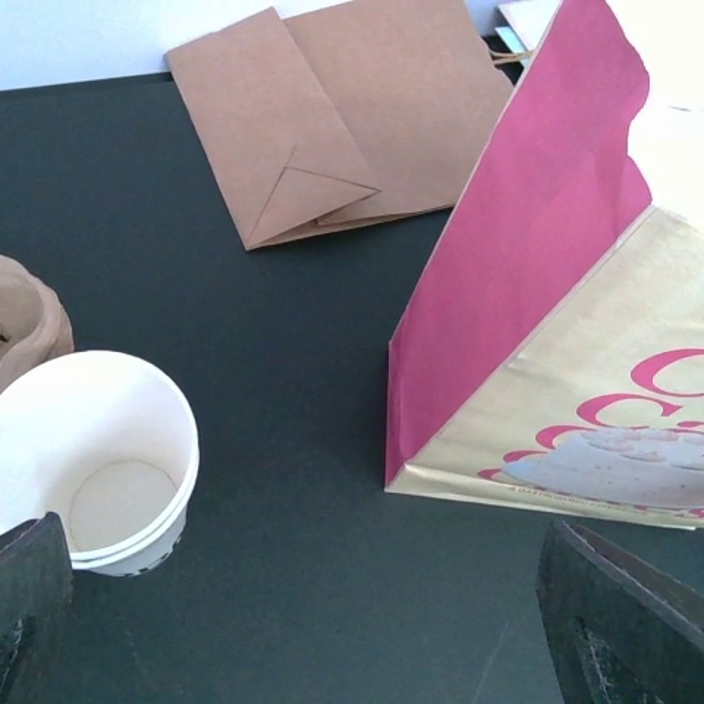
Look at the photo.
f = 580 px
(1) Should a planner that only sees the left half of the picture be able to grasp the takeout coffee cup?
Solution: Yes
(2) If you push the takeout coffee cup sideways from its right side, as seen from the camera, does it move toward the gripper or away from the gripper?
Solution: Away from the gripper
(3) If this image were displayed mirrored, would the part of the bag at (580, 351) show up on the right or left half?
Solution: Left
